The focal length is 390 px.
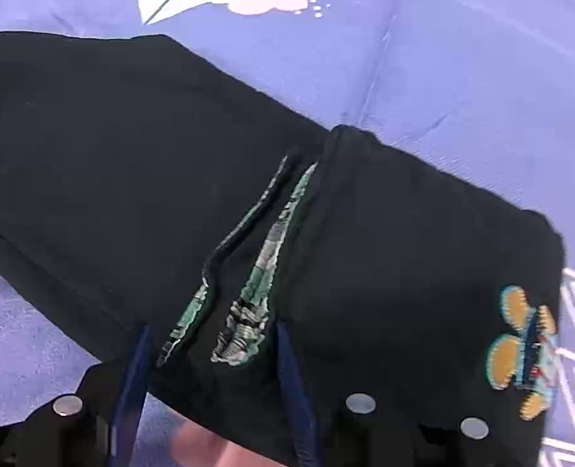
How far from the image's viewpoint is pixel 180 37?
0.272 m

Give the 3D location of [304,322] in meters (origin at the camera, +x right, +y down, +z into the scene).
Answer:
(0.006, 0.030, 0.132)

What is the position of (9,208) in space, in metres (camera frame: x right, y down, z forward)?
(-0.134, -0.013, 0.155)

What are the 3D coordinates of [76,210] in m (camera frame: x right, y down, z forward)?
(-0.094, -0.011, 0.158)

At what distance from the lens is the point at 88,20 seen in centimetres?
28.4

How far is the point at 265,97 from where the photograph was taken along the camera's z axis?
0.667 feet

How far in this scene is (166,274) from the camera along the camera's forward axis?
0.476 ft

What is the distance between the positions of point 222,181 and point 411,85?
0.169 metres

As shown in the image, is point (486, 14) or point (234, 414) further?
point (486, 14)

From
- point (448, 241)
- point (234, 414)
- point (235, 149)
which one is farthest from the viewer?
point (235, 149)

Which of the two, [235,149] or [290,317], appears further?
[235,149]

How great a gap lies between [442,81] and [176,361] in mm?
260

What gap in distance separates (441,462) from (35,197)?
7.55 inches

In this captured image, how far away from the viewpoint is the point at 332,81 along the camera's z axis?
0.827 ft

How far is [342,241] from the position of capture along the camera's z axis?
0.480 feet

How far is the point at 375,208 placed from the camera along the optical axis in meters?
0.154

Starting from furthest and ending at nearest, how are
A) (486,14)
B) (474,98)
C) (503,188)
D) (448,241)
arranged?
(486,14) > (474,98) > (503,188) > (448,241)

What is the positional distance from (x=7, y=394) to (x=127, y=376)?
0.089 m

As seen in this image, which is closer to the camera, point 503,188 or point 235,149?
point 235,149

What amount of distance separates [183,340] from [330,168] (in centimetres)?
9.1

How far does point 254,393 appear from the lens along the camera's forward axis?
0.406 feet

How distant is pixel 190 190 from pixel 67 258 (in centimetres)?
6.2

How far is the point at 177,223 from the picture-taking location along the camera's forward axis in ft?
0.519
